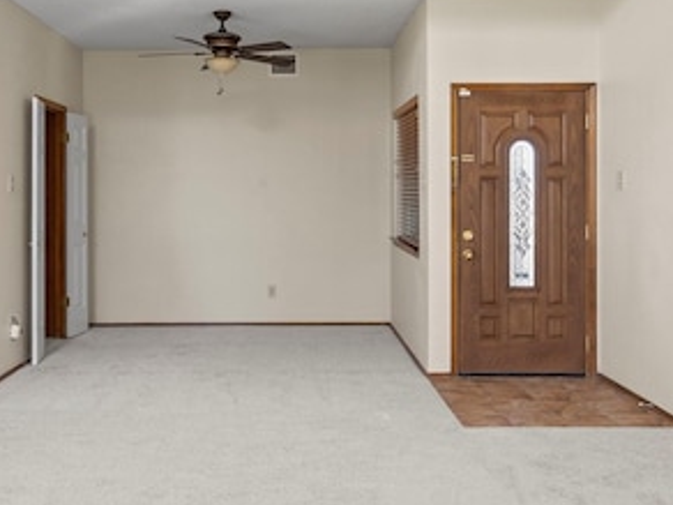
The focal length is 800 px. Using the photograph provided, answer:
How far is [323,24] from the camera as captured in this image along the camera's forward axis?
6.28m

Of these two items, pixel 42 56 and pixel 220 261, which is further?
pixel 220 261

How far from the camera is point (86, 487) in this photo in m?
3.43

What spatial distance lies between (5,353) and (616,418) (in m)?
3.92

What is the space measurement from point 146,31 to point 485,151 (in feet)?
9.59

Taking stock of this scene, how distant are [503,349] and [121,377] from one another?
2649mm

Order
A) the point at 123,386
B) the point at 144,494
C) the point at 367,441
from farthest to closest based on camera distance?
the point at 123,386
the point at 367,441
the point at 144,494

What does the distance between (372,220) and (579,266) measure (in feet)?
8.16

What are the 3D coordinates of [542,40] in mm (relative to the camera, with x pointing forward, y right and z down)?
(5543, 1410, -1464)

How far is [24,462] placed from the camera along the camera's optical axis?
3728mm

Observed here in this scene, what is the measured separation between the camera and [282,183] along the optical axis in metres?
7.69

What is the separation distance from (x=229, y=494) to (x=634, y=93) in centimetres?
344

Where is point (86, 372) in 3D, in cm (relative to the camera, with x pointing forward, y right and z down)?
(564, -178, 84)

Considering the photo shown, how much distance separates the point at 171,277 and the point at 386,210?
2.17 metres

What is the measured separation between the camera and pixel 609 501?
3.40 meters

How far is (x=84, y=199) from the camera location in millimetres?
7033

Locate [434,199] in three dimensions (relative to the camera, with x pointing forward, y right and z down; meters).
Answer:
(5.61, 0.67, -0.37)

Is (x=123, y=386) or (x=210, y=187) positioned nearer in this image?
(x=123, y=386)

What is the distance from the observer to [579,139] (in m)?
5.65

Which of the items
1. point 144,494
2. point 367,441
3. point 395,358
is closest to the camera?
point 144,494

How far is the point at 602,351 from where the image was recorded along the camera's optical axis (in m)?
5.65

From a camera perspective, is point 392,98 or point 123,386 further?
point 392,98

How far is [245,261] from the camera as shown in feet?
25.4
